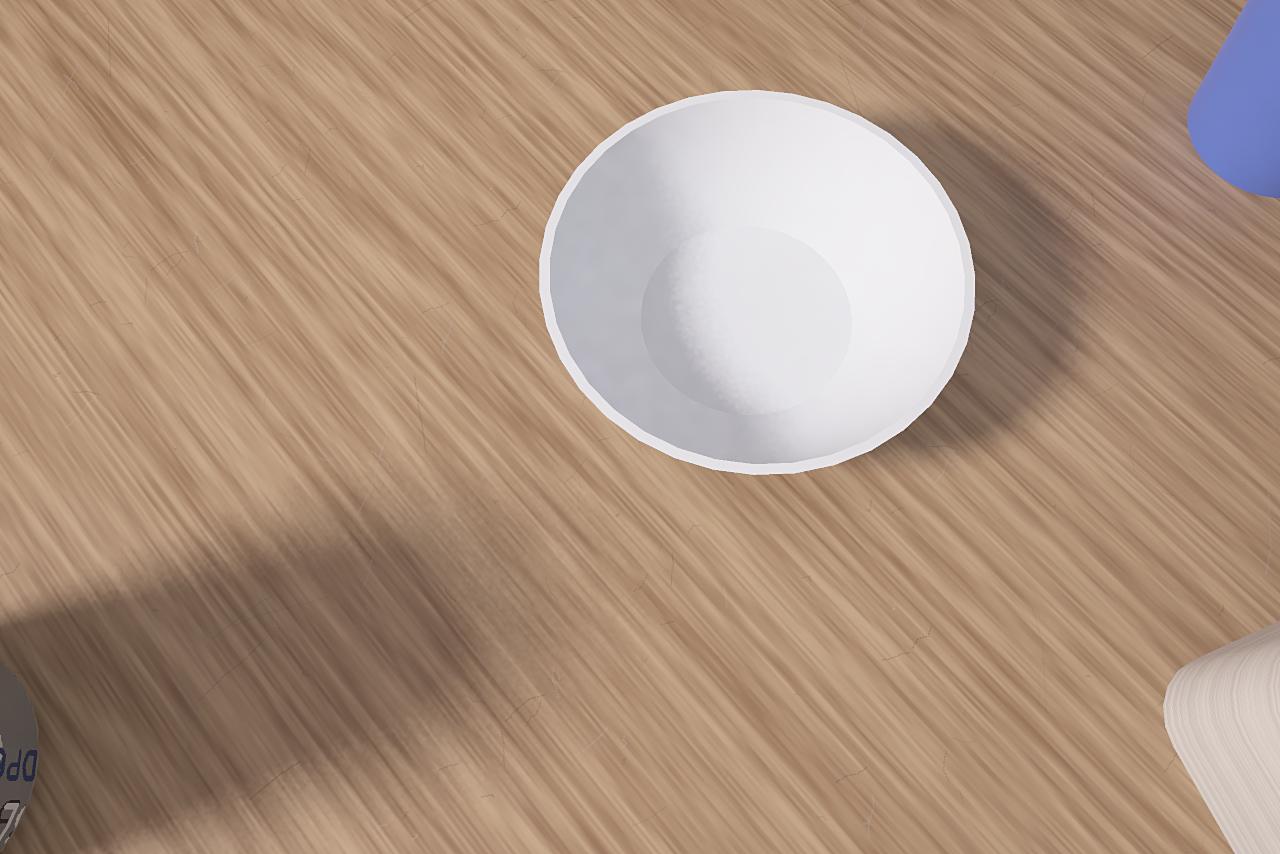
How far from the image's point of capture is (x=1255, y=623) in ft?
0.941

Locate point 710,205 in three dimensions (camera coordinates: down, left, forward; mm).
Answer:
(-73, -23, 328)

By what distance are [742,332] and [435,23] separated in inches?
6.63

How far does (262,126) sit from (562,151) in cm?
10.7

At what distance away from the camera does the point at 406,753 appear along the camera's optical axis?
27.6 centimetres

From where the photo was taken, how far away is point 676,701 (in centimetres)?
28.1

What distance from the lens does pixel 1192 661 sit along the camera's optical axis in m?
0.282

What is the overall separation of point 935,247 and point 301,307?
20.3cm

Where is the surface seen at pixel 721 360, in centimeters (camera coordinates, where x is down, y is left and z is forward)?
(-2.1, -2.6, 31.3)

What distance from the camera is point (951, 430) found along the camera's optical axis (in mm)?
308

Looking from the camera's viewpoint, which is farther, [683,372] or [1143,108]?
[1143,108]

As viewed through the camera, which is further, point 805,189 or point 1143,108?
point 1143,108

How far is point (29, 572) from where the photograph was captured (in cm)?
29.5

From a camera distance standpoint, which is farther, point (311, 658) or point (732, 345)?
point (732, 345)

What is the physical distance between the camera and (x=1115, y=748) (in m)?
0.275

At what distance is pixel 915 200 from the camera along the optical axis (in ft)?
0.997

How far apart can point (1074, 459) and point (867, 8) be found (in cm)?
18.3
